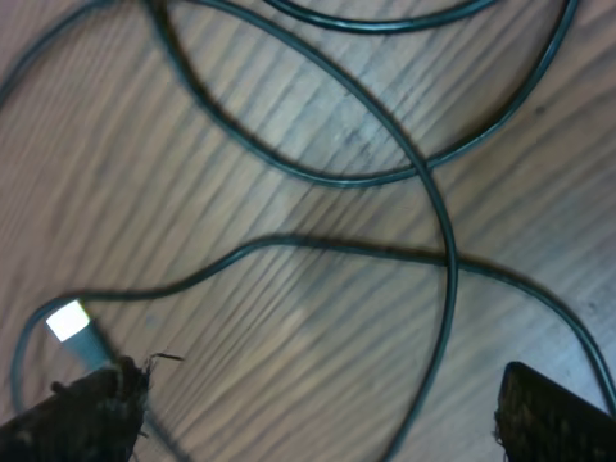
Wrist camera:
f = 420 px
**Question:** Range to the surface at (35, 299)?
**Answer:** ~22.7 cm.

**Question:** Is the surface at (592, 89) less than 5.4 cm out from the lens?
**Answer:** Nope.

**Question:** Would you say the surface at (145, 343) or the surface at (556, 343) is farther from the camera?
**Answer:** The surface at (145, 343).

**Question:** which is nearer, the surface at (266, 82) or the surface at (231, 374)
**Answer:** The surface at (266, 82).

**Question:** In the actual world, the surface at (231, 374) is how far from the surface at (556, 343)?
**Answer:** ~14.5 cm.

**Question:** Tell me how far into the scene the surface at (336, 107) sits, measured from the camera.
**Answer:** ~15.8 cm.

